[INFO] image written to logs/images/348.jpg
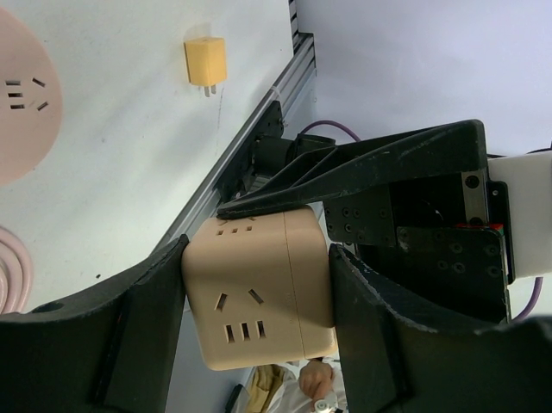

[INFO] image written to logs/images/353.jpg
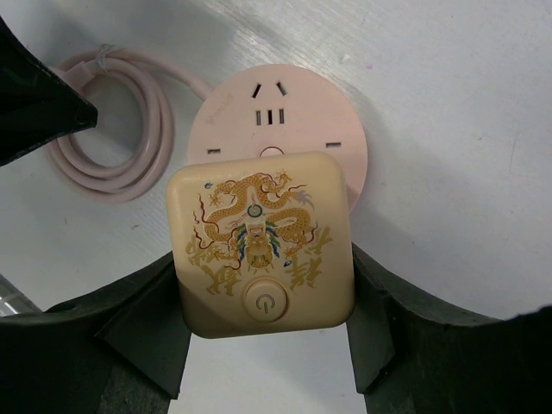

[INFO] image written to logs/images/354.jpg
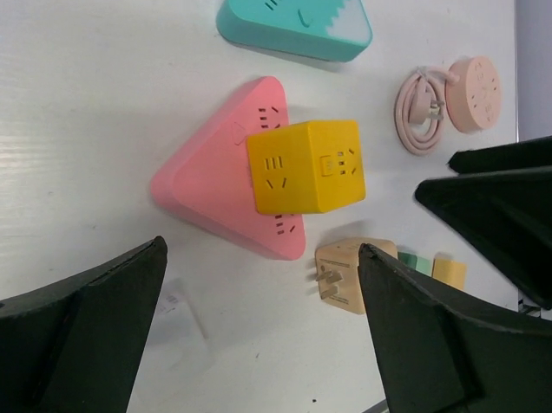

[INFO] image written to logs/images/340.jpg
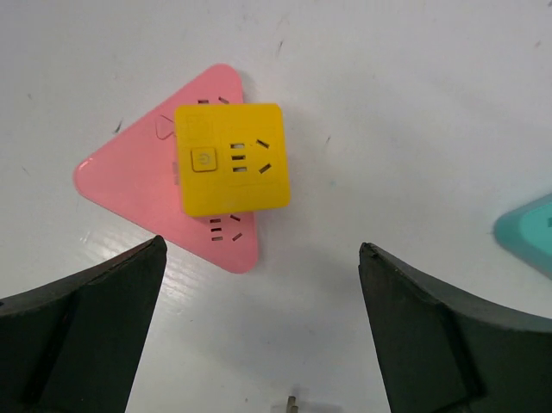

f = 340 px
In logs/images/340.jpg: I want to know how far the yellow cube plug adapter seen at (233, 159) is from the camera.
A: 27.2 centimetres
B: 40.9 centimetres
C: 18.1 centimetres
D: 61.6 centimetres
C

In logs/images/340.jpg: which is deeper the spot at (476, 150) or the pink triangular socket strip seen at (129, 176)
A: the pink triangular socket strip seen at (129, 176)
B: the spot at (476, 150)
B

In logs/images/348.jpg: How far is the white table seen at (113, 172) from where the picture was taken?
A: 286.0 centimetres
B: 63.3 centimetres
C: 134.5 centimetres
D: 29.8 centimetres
D

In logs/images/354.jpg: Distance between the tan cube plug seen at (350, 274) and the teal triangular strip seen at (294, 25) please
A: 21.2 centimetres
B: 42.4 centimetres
A

